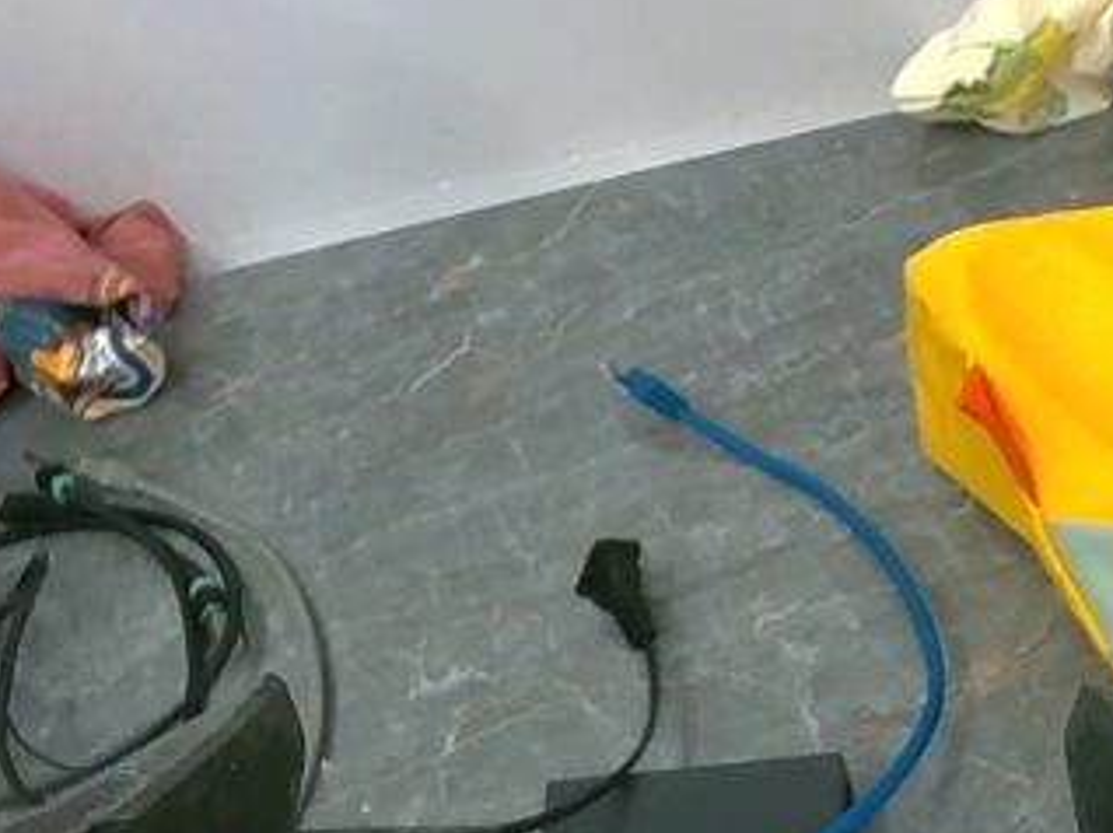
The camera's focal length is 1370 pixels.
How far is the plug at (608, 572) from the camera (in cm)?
54.2
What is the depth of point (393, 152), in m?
0.718
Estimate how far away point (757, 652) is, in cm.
49.5
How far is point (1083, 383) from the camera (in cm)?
43.0
